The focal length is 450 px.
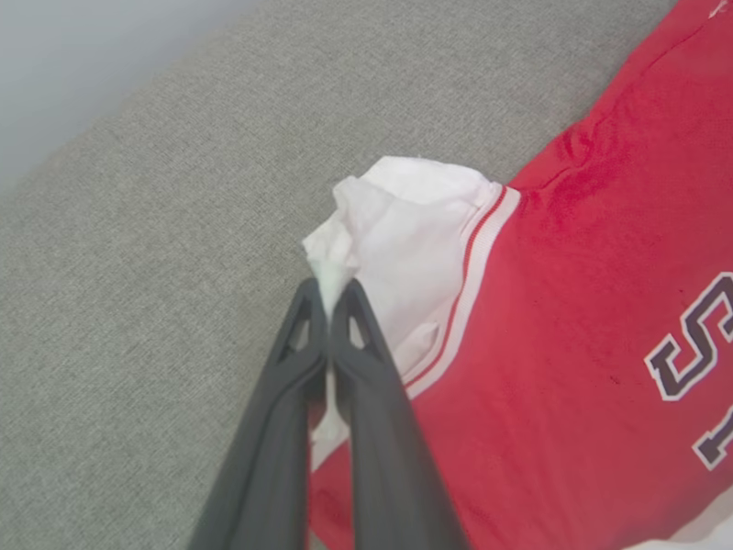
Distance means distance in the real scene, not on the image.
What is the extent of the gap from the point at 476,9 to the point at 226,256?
225mm

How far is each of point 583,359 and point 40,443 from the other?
10.00 inches

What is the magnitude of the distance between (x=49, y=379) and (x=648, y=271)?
297 mm

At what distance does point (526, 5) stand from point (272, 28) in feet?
0.55

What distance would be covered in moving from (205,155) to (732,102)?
30.4cm

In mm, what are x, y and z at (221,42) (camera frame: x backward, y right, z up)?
(-298, -100, 161)

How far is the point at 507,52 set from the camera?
10.58 inches

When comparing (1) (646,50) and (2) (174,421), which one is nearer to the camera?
(2) (174,421)

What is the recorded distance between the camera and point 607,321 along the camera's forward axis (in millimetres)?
212

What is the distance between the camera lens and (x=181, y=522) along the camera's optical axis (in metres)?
0.19

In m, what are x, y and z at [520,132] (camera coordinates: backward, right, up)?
(-0.249, 0.087, 0.080)

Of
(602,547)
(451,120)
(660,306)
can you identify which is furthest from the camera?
(451,120)

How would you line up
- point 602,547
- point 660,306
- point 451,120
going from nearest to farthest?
point 602,547 → point 660,306 → point 451,120

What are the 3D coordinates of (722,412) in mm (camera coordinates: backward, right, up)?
(-204, 161, -62)

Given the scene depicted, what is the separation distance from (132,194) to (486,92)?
0.21 meters

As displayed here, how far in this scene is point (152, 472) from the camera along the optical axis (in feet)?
0.65

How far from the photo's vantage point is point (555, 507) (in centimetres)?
18.9

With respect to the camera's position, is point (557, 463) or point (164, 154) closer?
point (557, 463)

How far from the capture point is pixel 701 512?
19.2 cm

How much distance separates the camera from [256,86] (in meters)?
0.28

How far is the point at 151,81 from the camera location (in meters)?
0.29

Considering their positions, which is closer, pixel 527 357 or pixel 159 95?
pixel 527 357

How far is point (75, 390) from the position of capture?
0.21m
